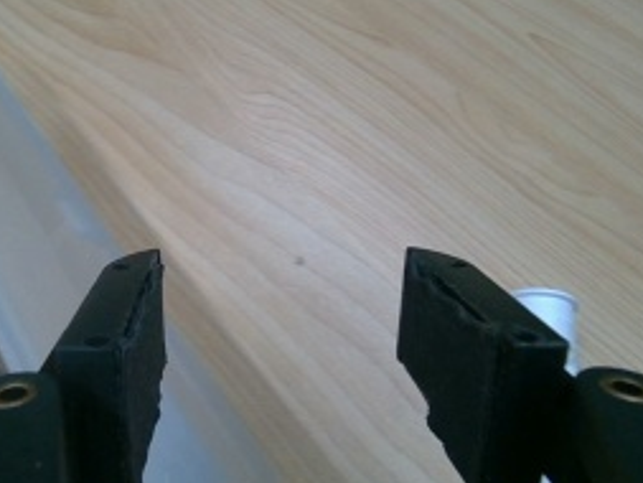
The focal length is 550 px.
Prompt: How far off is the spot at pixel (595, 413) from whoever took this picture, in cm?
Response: 6.9 cm.

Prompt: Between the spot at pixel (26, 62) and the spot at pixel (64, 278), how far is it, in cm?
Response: 12.9 cm.

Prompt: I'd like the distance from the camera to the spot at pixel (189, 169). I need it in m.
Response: 0.238 m.

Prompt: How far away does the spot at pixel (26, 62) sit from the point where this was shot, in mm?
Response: 260 mm.

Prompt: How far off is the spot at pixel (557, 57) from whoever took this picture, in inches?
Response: 11.7 in.

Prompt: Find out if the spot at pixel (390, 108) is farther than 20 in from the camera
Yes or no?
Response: No.

